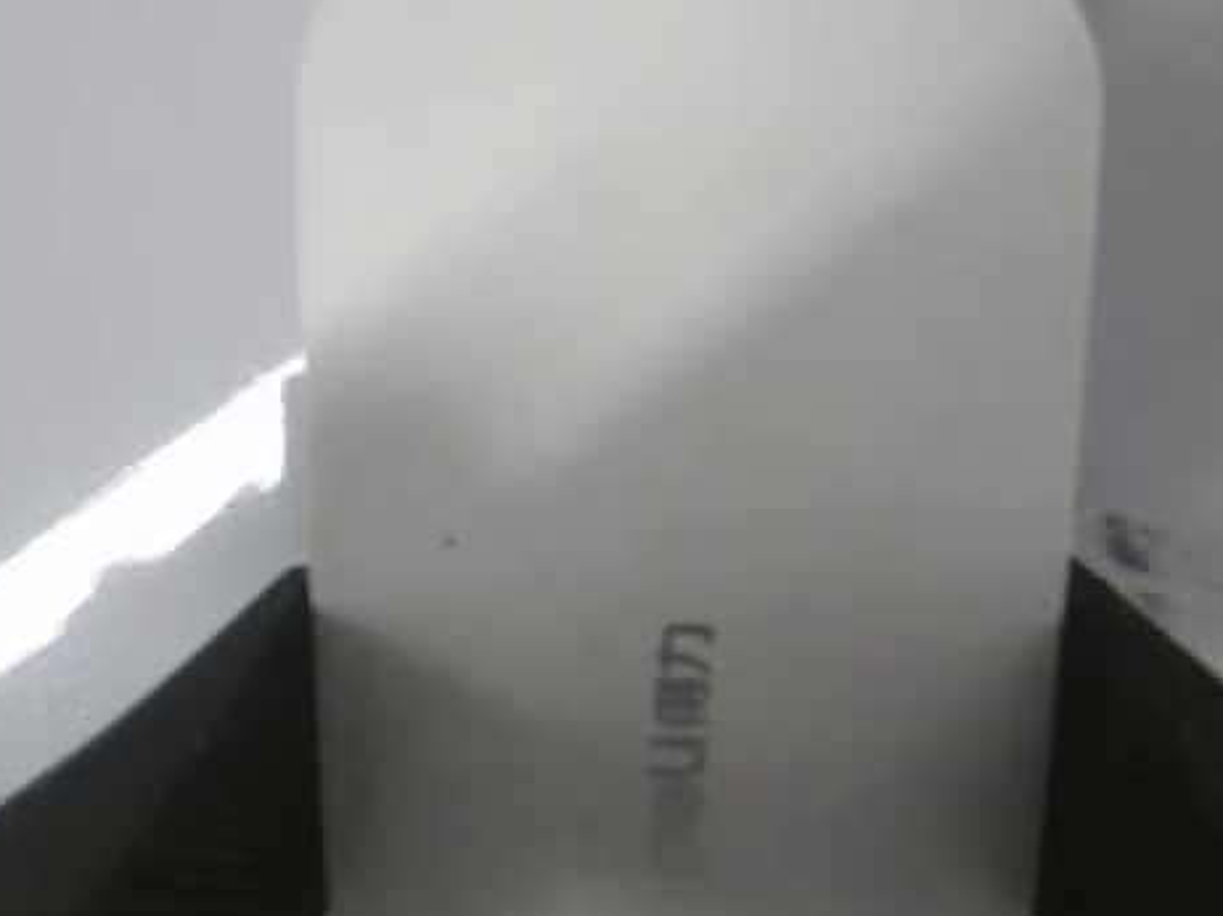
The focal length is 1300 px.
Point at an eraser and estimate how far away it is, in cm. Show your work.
Pixel: (694, 475)
Edges: (311, 477), (1073, 477)
Apparent size = 1073 - 311 = 762 px
Real size ≈ 6.0 cm
Distance = focal length * real size / apparent size = 1300 * 6.0 / 762 = 10.2 cm
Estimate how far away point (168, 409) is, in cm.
14.8
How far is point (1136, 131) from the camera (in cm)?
13.7
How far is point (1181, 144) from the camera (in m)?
0.137
